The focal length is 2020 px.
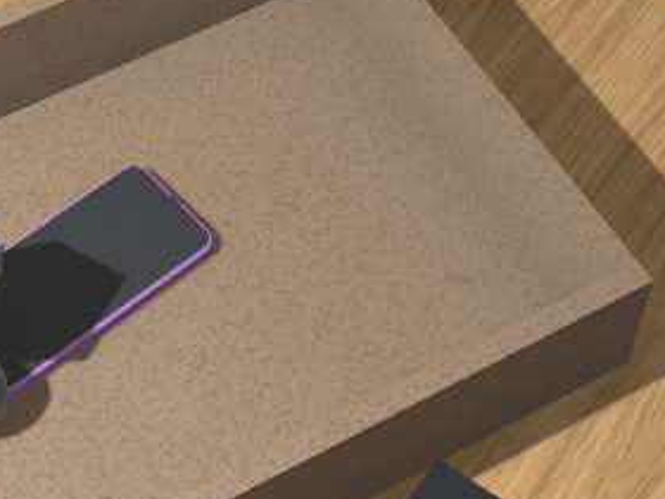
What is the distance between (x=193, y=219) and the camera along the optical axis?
1.033m

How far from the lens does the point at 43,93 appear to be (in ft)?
3.540

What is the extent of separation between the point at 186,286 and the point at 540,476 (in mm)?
200

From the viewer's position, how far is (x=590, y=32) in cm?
112.5

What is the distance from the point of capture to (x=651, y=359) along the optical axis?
3.315 feet

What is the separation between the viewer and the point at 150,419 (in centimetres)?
97.9

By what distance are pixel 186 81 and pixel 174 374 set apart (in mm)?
182

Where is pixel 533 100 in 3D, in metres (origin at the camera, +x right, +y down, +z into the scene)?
(0.109, -0.081, 1.097)

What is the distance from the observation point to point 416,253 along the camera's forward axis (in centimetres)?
103.7

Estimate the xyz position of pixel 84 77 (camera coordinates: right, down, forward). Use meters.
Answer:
(-0.135, -0.093, 1.087)

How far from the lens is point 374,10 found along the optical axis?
107.1cm

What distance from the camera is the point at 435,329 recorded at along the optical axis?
3.321ft

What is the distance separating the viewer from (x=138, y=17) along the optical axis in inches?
42.25

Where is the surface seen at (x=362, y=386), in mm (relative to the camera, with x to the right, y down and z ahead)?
(14, 67, 993)
